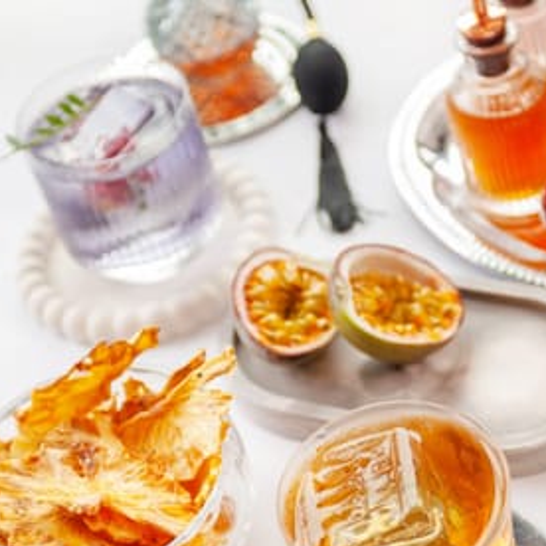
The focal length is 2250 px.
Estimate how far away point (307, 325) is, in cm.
95.7
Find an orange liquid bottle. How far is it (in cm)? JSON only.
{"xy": [505, 123], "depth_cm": 99.9}
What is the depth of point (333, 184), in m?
1.027
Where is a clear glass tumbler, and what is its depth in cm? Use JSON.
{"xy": [121, 167], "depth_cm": 97.8}
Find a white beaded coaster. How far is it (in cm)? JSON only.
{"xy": [149, 301], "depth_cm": 101.2}
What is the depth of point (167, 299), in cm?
100.1
